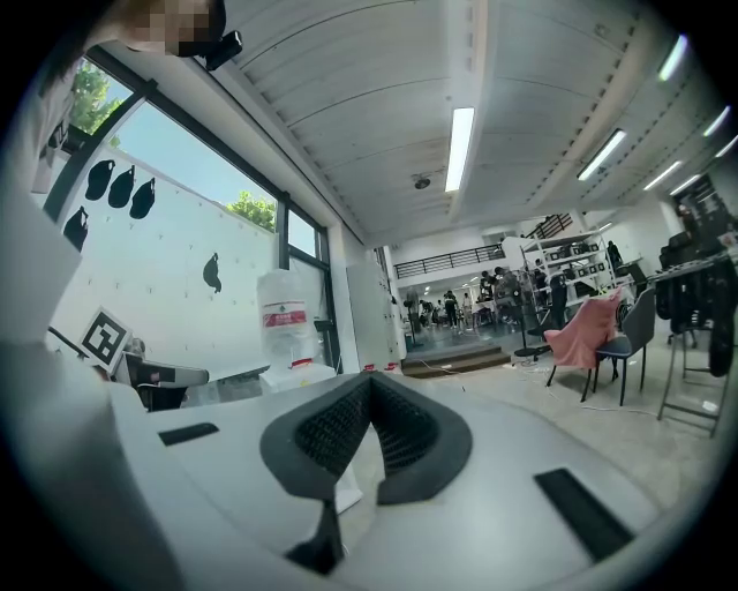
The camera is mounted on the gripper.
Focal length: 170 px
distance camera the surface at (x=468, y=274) Estimated at 409.6cm.
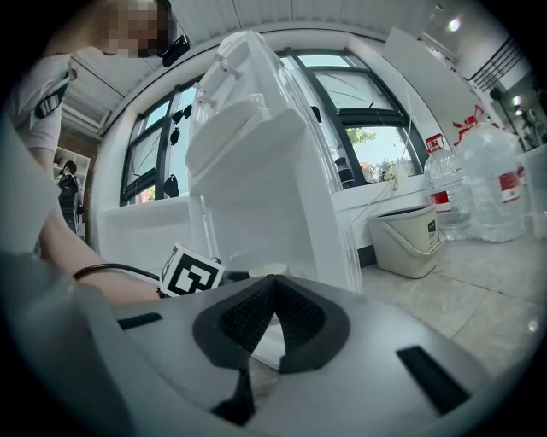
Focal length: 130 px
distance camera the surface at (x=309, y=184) Estimated at 15.5cm.
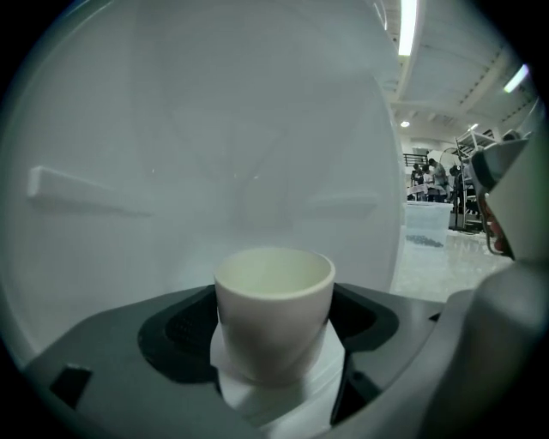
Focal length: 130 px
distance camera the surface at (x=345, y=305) Estimated at 8.2cm.
